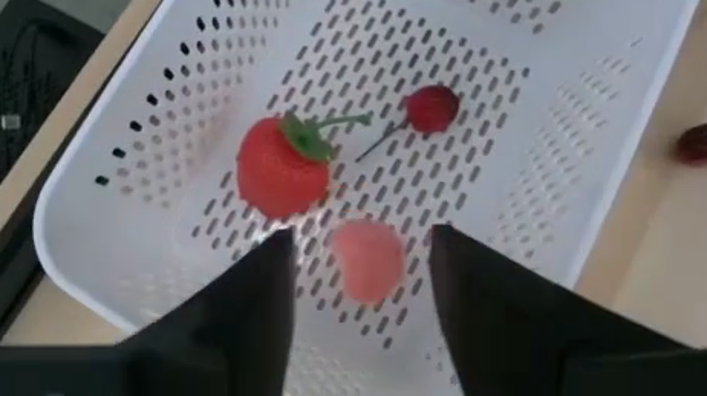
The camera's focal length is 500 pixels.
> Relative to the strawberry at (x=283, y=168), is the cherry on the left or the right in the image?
right
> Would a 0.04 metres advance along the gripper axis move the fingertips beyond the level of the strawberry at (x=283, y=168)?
Nope
